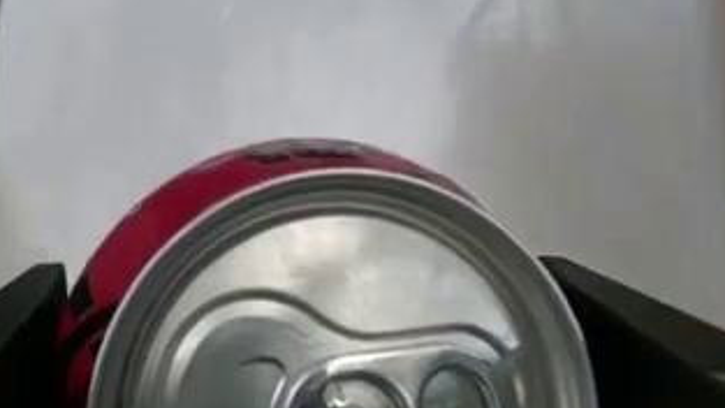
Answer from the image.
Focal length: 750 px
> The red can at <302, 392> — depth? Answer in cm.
7.5 centimetres
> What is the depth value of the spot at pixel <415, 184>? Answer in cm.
8.3 centimetres
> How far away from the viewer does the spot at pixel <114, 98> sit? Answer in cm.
33.1 centimetres
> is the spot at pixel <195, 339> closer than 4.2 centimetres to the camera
no
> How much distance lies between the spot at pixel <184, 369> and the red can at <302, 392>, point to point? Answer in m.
0.012 metres
